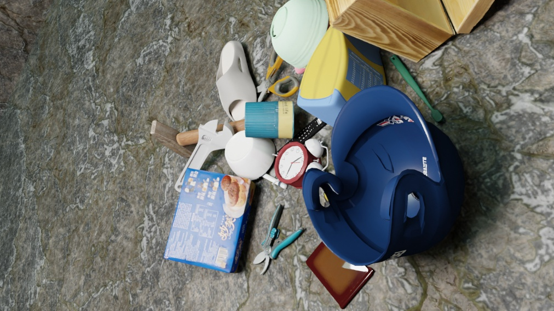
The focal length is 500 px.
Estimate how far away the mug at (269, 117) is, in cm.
111.6
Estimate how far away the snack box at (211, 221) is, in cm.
111.5
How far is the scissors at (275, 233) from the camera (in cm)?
104.3
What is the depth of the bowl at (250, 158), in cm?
115.1
